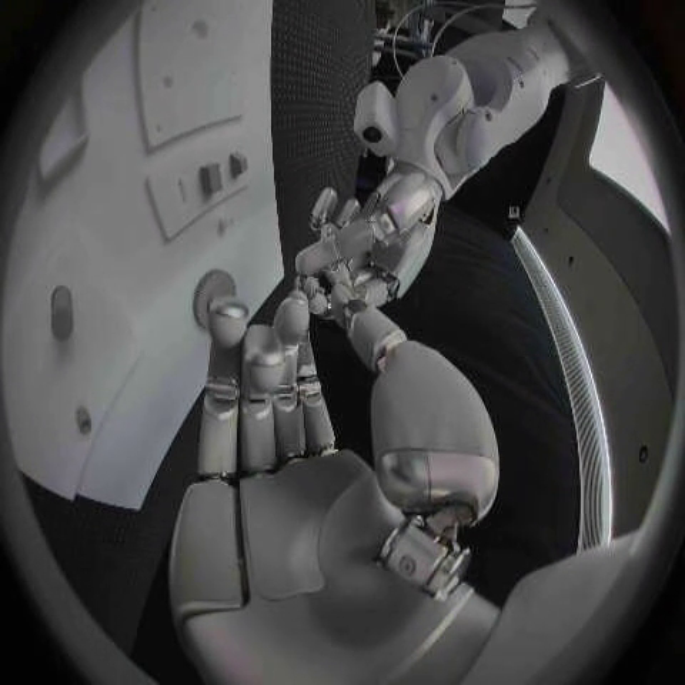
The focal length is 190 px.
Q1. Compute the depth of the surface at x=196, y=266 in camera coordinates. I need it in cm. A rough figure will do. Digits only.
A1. 16

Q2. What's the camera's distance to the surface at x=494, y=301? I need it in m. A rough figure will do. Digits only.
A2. 1.18

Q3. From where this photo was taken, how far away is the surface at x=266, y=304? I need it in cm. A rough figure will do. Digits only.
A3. 33

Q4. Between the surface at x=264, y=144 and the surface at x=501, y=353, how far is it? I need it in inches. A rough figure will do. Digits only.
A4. 54

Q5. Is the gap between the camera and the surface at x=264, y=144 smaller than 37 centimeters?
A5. Yes

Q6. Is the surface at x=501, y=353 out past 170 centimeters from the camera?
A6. No

